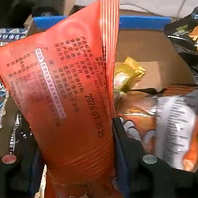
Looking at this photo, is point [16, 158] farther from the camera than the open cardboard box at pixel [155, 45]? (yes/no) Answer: No.
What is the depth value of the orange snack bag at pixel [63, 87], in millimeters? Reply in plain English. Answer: In this image, the depth of the orange snack bag at pixel [63, 87] is roughly 91 mm.
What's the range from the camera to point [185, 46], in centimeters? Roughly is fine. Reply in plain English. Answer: The distance between the lens and point [185, 46] is 11 cm.
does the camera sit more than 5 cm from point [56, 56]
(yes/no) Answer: Yes.
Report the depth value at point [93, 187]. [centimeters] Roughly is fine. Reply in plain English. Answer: Along the camera's viewing axis, point [93, 187] is 10 cm out.
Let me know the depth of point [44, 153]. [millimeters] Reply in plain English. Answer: The z-distance from the camera to point [44, 153] is 92 mm.
